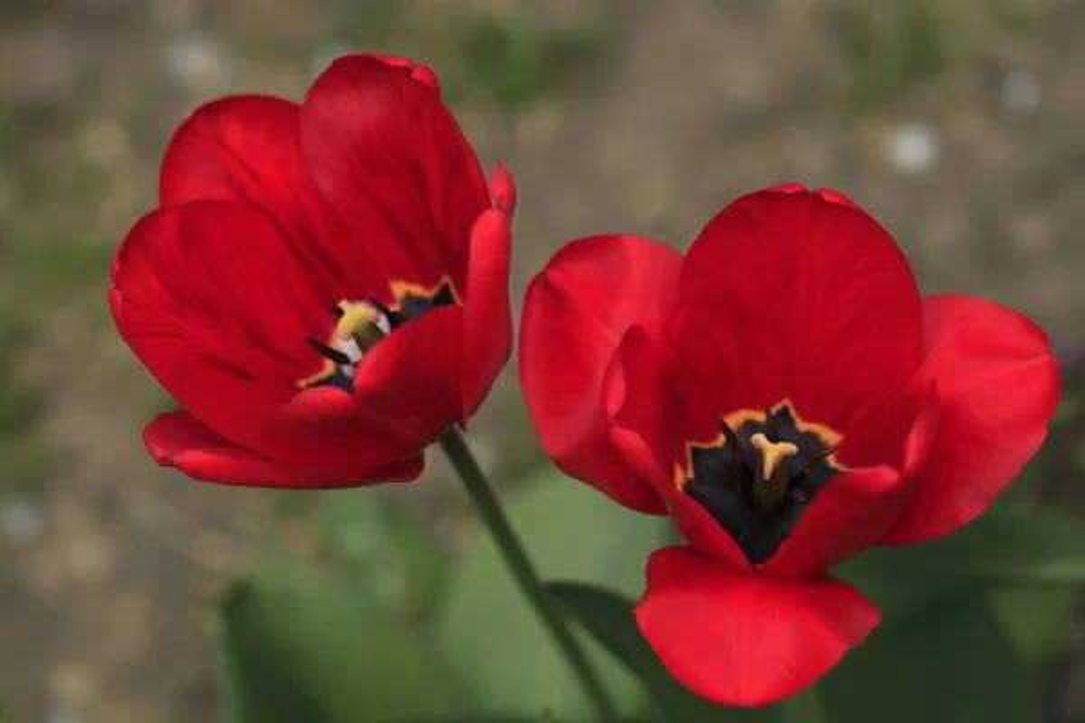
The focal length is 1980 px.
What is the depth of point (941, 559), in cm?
38.2
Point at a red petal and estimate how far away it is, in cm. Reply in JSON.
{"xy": [588, 347], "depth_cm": 33.0}
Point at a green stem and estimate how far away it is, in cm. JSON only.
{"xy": [525, 570], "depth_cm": 37.9}
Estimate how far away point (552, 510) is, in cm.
53.5
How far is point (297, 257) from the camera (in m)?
0.363
